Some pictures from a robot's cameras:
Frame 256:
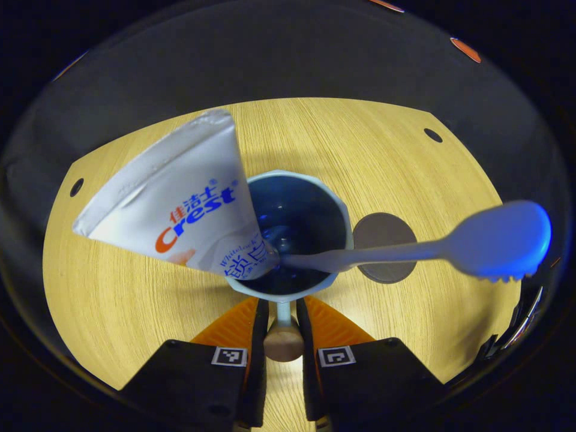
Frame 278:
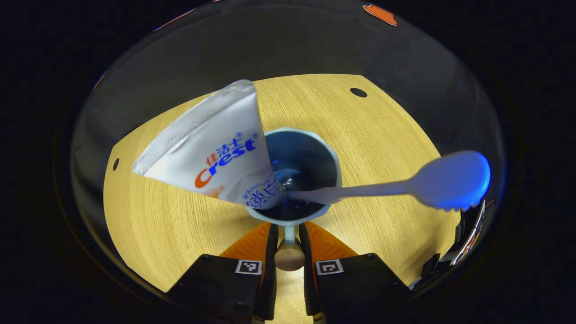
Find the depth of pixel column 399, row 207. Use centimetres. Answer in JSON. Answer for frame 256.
{"value_cm": 26.0}
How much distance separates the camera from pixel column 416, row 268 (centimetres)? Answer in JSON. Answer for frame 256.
{"value_cm": 21.4}
